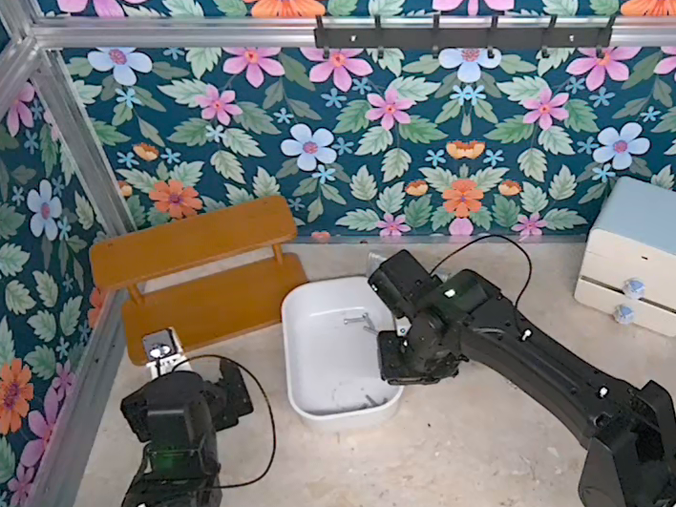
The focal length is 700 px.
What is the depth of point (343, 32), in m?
0.937
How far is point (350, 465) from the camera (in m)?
0.959
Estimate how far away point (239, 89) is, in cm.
103.0
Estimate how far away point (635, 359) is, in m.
1.083
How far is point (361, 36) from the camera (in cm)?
93.3
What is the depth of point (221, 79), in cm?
102.4
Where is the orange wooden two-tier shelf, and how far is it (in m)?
(212, 275), 1.175 m
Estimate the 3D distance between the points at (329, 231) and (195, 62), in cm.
36.5
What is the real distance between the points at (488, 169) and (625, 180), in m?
0.221
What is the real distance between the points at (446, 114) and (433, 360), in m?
0.427
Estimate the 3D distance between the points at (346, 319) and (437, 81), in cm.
39.0
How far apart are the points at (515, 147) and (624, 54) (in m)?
0.214
